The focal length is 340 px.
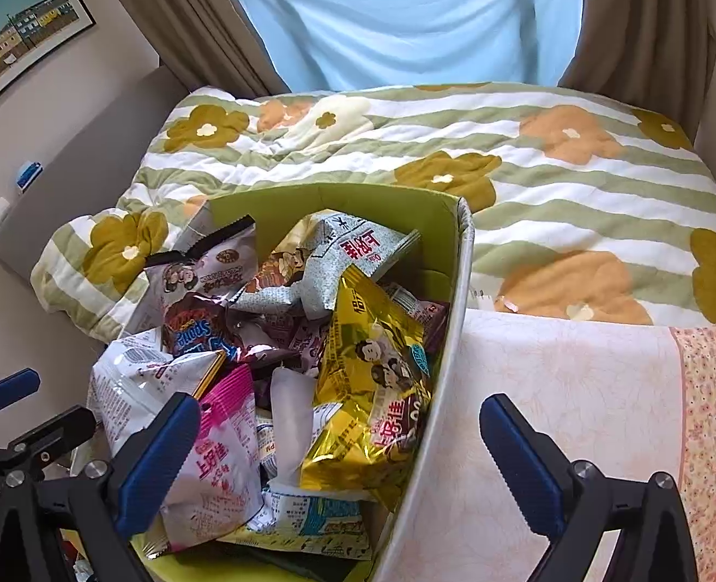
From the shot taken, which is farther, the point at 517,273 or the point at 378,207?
the point at 517,273

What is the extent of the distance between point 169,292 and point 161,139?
1.06m

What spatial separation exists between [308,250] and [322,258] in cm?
2.4

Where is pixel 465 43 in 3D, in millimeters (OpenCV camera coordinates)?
(433, -956, 983)

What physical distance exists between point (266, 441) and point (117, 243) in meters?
0.85

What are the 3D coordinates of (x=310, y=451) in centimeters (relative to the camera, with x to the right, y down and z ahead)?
(-1.9, 6.8, 12.8)

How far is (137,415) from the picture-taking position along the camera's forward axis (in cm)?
16.1

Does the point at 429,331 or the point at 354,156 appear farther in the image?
the point at 354,156

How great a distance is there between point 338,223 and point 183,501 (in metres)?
0.20

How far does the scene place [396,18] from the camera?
969mm

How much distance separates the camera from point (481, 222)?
59.4 cm

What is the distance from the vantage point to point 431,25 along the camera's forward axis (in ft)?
3.15

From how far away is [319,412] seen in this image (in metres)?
0.16

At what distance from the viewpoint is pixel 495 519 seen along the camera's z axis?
0.664 ft

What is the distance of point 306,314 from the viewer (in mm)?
232

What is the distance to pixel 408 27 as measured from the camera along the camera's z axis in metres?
0.99

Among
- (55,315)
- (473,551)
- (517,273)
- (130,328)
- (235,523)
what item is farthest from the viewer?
(55,315)

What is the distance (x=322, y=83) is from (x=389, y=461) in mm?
1552

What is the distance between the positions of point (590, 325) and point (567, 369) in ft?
0.20

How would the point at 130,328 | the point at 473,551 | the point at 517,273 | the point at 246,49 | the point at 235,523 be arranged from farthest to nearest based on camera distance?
the point at 246,49, the point at 517,273, the point at 130,328, the point at 473,551, the point at 235,523

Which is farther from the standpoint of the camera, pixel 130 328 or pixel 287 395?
pixel 130 328

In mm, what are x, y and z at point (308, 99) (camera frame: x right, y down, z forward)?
(-174, -715, 1093)

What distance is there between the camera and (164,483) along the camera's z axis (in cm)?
7.5
